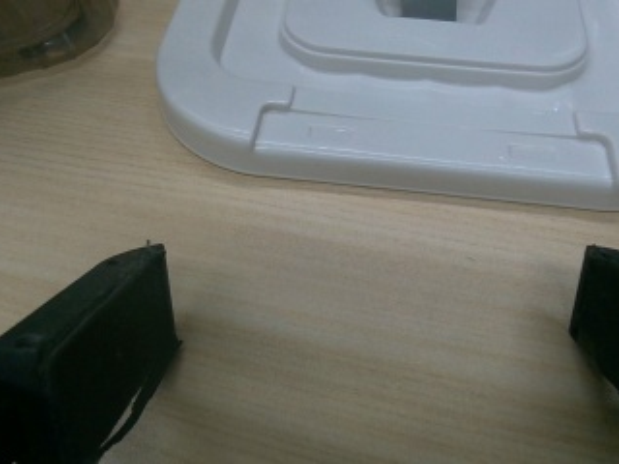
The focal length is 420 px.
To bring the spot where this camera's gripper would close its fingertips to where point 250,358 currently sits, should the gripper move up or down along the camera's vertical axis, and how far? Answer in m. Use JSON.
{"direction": "down", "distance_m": 0.021}

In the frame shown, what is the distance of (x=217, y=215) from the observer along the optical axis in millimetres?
112

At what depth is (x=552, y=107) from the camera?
11.7 centimetres

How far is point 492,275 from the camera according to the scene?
0.10 m

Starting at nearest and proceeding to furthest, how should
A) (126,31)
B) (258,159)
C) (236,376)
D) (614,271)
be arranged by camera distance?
(614,271)
(236,376)
(258,159)
(126,31)

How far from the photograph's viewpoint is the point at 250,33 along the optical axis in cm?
13.7

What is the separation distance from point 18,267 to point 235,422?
6.8 cm

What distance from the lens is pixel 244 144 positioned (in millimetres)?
110

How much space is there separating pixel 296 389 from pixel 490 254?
57 millimetres

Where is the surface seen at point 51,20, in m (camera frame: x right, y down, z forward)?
(-0.083, -0.068, 0.140)

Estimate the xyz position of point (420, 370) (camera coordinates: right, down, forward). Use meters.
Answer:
(0.024, 0.030, 0.090)

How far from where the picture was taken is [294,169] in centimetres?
11.2

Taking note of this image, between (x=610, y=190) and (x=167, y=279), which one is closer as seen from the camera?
(x=167, y=279)

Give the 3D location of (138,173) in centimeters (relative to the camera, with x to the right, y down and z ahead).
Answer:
(-4.8, -1.7, 12.1)

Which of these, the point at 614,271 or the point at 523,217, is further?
the point at 523,217

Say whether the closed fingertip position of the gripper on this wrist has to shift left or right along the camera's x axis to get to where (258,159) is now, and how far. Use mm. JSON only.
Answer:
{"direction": "left", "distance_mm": 29}

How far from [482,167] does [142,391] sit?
92mm

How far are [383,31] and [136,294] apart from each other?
0.11 m

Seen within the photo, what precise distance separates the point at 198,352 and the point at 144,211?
1.66 inches

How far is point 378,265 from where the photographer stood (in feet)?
0.34

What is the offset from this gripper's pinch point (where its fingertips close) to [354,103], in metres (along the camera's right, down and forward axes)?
(-0.003, -0.043, 0.006)

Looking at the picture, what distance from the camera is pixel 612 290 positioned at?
0.07 meters

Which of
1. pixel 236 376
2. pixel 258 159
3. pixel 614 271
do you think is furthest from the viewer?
pixel 258 159

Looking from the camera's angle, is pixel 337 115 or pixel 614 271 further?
pixel 337 115

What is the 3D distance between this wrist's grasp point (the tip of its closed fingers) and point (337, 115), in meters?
0.04

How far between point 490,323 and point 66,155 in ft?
0.41

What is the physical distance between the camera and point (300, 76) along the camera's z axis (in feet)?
0.42
